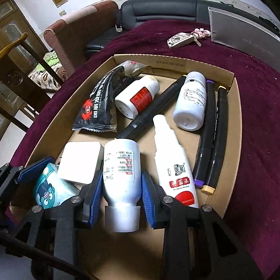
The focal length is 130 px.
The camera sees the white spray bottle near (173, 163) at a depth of 4.0 in.
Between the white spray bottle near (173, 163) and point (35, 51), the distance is 129.6 in.
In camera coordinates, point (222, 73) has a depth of 5.3 in.
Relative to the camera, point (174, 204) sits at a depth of 2.9 in.
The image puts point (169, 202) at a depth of 3.0 in.
